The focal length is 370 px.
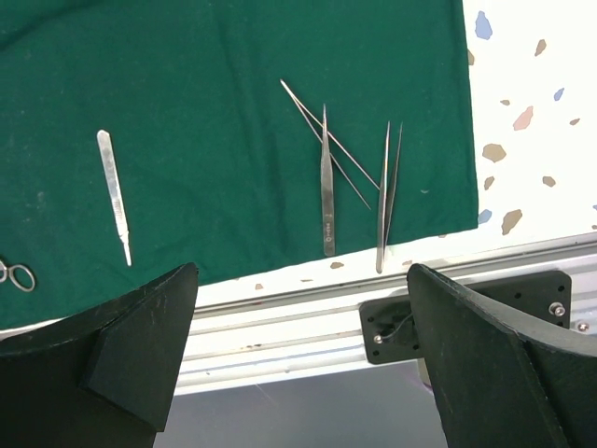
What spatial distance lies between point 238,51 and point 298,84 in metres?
0.052

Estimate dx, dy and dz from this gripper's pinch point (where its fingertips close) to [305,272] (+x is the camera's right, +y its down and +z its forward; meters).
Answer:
(0.001, 0.022, 0.201)

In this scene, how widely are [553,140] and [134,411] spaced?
352 millimetres

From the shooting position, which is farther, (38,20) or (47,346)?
(38,20)

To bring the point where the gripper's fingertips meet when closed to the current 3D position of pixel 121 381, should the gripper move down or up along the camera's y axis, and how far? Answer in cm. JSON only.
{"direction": "down", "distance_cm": 1.9}

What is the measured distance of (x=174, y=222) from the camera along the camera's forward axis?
0.333 m

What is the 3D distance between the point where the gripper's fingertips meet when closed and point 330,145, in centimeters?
18.2

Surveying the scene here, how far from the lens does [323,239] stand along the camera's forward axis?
336mm

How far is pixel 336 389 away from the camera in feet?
1.287

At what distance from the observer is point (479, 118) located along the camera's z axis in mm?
301

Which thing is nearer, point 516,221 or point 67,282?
point 516,221

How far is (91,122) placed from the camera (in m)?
0.305

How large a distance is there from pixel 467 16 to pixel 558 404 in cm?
29.9

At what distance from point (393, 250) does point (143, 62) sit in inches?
10.45

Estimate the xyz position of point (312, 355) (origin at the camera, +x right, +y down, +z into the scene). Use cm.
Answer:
(0.6, 13.0, 38.0)

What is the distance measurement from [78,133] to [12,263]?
0.153m

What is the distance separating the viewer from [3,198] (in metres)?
0.328

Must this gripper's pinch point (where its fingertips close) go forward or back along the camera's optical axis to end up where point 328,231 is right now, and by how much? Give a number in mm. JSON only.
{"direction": "forward", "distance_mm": 181}

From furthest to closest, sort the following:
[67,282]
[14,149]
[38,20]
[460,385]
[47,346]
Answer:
[67,282] → [14,149] → [38,20] → [460,385] → [47,346]

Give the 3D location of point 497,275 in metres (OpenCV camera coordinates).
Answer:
(0.183, 0.044, 0.349)

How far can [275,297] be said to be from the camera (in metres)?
0.360

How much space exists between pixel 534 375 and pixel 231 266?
29.9 centimetres

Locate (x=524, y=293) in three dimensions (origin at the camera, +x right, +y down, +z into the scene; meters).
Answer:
(0.209, 0.061, 0.348)

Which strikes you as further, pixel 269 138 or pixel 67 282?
pixel 67 282

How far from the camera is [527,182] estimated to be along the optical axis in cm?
31.8

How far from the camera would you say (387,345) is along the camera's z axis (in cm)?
36.7

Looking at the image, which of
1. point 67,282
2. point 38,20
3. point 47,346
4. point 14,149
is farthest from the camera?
point 67,282
